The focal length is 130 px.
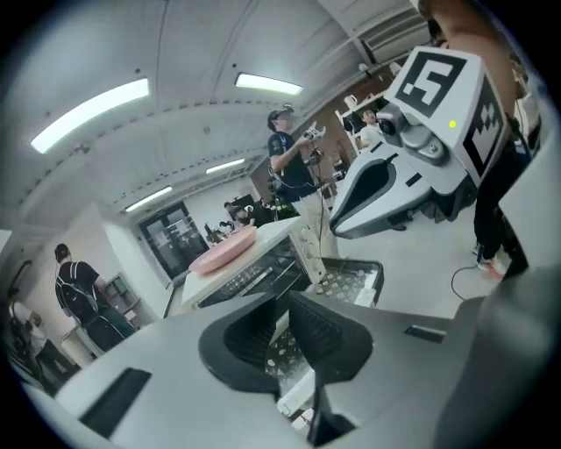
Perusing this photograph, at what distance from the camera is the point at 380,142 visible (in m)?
0.112

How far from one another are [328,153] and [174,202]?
4957 millimetres

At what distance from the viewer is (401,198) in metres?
0.082

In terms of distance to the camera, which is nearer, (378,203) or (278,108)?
(378,203)

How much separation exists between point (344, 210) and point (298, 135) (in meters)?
4.003

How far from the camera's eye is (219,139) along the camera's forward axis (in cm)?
263.6

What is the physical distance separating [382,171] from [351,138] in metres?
2.660

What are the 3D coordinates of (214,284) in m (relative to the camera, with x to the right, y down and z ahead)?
(-0.144, 0.128, 0.262)

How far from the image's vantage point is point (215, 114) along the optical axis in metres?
1.660

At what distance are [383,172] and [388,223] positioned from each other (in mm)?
68

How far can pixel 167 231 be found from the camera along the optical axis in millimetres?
3962

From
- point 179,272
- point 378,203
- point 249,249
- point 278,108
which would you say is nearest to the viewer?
point 378,203

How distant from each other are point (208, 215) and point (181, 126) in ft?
11.482

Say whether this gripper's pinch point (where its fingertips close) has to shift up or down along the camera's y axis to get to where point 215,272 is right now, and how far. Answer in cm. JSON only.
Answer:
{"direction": "down", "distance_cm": 6.2}

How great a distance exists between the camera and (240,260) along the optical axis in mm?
310

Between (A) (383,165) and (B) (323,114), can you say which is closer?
(A) (383,165)

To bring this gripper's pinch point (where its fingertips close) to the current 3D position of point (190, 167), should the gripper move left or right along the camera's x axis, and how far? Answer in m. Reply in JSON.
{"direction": "left", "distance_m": 2.429}

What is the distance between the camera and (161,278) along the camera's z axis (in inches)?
121.47

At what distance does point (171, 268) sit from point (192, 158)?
3.854 meters

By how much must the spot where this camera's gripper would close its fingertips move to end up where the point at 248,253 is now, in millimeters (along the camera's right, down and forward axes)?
(-87, 14, 222)

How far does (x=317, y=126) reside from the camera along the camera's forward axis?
8.951ft

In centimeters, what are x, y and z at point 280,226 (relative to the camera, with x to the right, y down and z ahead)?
(0.6, -0.1, 43.8)

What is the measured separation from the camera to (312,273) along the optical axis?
44.4cm

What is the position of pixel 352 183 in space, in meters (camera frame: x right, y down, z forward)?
(0.085, -0.050, 0.136)

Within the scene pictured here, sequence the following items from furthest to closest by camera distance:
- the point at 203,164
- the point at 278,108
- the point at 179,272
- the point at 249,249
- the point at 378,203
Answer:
the point at 179,272
the point at 203,164
the point at 278,108
the point at 249,249
the point at 378,203

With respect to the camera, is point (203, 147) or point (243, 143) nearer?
point (203, 147)

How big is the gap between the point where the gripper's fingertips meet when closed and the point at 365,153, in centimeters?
17.1
